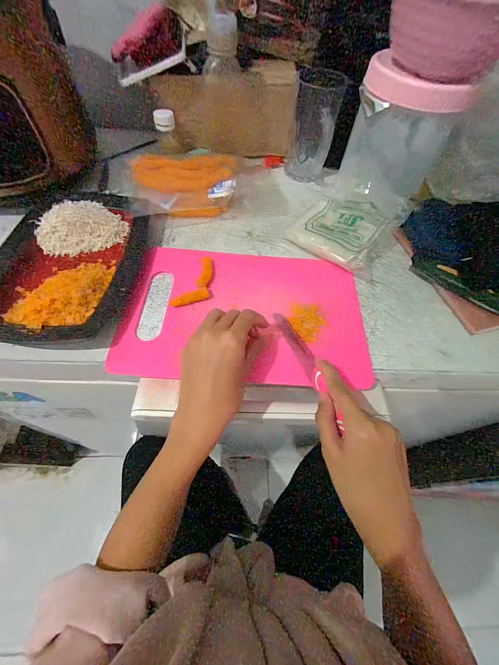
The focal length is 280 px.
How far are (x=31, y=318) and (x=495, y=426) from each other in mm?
772

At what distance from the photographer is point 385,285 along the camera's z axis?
1.242ft

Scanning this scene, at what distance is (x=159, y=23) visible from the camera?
0.388 m

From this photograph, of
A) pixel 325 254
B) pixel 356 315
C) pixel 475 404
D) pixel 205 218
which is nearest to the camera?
pixel 356 315

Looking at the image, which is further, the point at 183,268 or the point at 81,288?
the point at 183,268

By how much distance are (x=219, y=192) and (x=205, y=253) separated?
0.103 metres

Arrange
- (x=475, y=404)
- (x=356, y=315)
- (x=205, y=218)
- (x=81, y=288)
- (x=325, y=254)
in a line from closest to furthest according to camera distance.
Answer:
(x=81, y=288)
(x=356, y=315)
(x=325, y=254)
(x=205, y=218)
(x=475, y=404)

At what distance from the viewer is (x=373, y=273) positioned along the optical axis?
38.6 cm

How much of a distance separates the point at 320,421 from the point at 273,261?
23.7 cm

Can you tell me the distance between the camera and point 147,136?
18.11 inches

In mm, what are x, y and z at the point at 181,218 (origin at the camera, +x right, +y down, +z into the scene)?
(-104, -176, 425)

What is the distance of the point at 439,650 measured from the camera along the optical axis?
0.714 ft

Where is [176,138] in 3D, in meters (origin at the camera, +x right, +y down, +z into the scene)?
(-0.125, -0.335, 0.474)

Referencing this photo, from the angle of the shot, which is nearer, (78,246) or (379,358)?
(379,358)

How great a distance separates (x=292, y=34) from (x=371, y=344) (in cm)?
48.1

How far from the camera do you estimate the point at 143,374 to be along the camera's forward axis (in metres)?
0.309

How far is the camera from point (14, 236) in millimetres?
357

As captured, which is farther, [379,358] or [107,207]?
[107,207]

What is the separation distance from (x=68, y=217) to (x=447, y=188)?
0.535 m

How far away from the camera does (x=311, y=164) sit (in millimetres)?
502

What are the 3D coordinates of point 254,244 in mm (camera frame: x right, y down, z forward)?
(8, -131, 413)

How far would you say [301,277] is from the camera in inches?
15.22

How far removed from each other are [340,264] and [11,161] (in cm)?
45.8
